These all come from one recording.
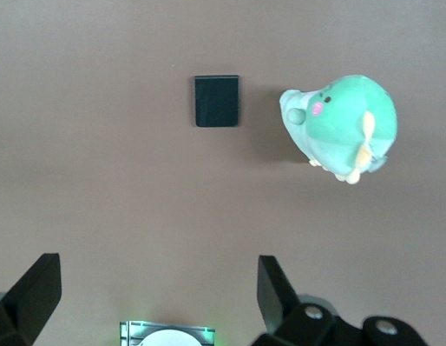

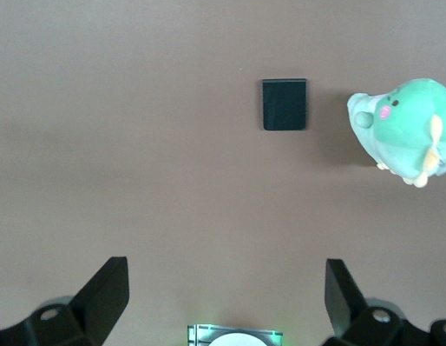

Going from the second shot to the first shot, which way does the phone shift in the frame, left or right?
left

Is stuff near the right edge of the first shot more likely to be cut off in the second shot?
yes

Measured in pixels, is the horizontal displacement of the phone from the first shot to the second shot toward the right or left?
right

